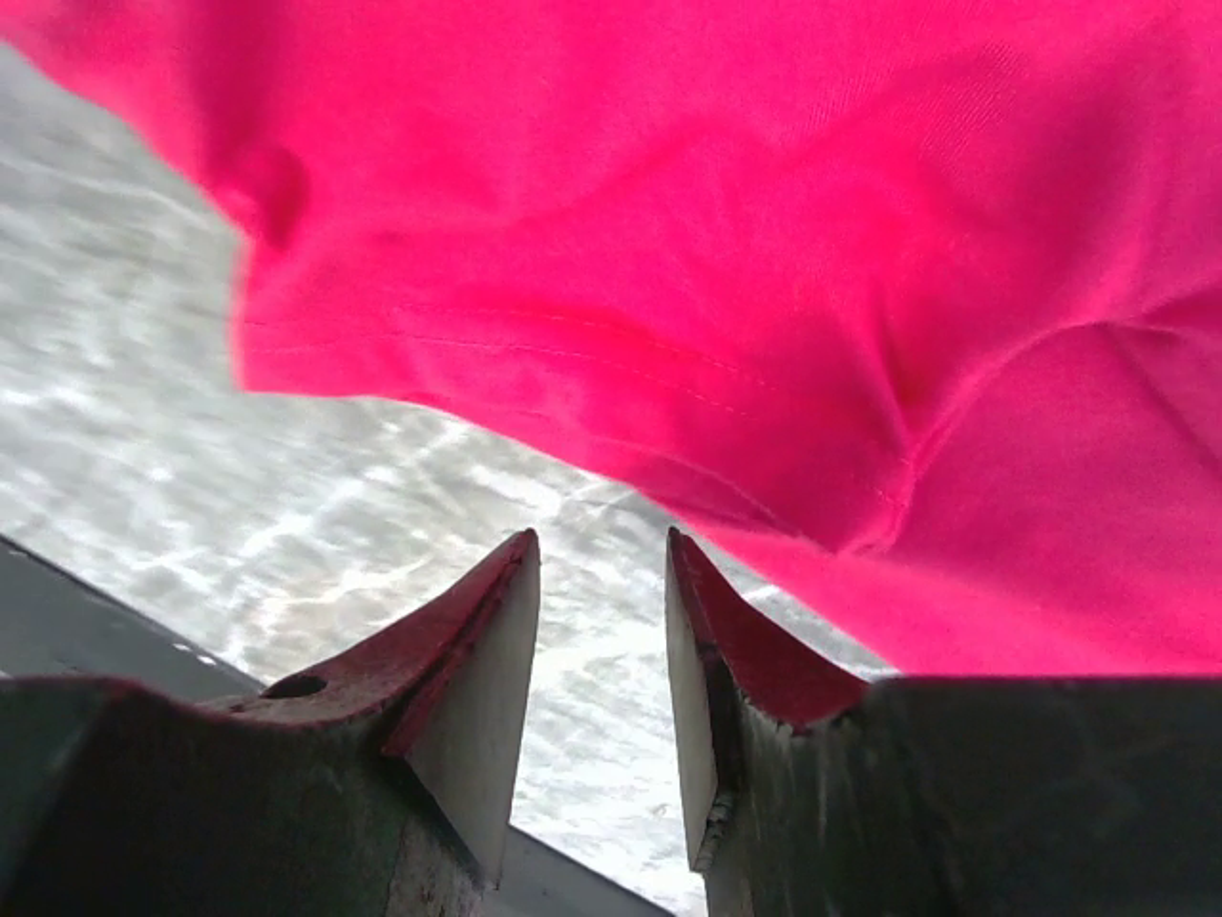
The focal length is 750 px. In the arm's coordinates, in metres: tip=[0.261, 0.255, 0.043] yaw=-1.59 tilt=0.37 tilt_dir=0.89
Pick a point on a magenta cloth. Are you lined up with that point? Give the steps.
Magenta cloth: at (854, 277)
Spot straight below the gripper: (630, 485)
Gap right in the picture ≈ 0.039 m
Gap up in the picture ≈ 0.053 m
Picture right, in the arm's axes = (cos(yaw), sin(yaw)) = (cos(-1.59), sin(-1.59)) = (-0.019, -1.000)
Picture up, in the arm's axes = (-sin(yaw), cos(yaw)) = (1.000, -0.019)
Move = gap right × picture right + gap up × picture up = 0.039 × (-0.019, -1.000) + 0.053 × (1.000, -0.019) = (0.052, -0.040) m
Goal = tip + move = (0.261, 0.255) + (0.052, -0.040) = (0.313, 0.215) m
Length of the move = √(0.052² + (-0.040)²) = 0.066 m
Lined up (within 0.02 m)? 0.066 ≥ 0.02, so no
